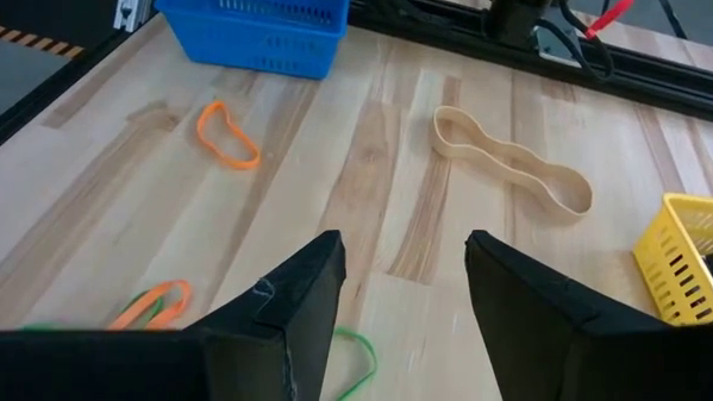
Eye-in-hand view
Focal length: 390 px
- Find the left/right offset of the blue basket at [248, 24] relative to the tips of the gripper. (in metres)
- 0.114 m to the left
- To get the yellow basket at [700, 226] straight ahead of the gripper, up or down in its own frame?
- down
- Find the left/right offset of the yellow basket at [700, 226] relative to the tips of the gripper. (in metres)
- 0.227 m to the right
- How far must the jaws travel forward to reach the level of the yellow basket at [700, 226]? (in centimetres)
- 15.5 cm
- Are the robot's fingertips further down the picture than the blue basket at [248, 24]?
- yes
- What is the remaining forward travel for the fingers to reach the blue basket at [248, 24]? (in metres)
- 0.242 m
